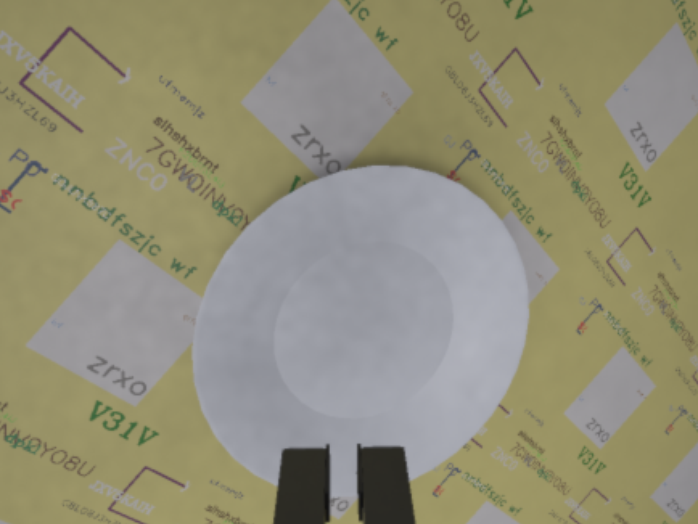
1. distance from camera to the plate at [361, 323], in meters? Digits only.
0.273
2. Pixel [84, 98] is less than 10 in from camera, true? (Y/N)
Y
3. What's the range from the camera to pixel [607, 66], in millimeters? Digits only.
285
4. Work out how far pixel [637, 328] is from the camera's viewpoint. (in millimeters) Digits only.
354
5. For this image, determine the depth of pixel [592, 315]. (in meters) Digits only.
0.336
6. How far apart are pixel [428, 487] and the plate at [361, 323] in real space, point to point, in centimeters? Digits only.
15.2
